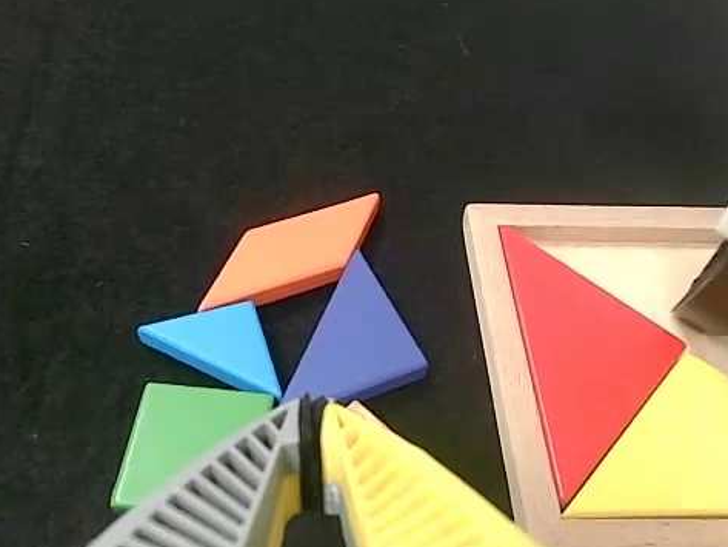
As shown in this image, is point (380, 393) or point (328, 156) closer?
point (380, 393)

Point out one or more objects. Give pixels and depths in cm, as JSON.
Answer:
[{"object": "light blue triangle", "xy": [216, 345], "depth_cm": 19.0}, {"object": "orange parallelogram", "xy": [293, 250], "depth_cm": 21.4}, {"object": "dark blue triangle", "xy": [359, 335], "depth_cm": 19.7}, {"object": "green square", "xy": [179, 435], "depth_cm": 17.2}, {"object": "tray", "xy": [510, 359], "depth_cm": 19.7}]

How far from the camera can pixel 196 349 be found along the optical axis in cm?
18.9

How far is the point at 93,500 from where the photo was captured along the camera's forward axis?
16.9 centimetres

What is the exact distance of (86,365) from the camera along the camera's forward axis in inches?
7.53

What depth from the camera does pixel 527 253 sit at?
0.220 m

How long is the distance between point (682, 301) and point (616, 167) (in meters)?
0.066

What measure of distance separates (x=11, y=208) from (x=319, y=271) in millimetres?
102

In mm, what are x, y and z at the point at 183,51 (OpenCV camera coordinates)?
(-71, -87, 278)

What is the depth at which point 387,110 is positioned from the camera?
0.879 ft

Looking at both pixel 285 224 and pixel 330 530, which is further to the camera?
pixel 285 224

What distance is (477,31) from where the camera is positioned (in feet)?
0.996

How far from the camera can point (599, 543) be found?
169mm

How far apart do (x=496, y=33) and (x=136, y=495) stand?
23.6 cm

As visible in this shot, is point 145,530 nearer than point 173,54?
Yes

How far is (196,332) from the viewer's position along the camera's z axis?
19.2cm

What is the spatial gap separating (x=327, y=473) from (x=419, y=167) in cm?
15.5

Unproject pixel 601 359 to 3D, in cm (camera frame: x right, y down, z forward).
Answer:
(6.7, 2.4, 19.9)
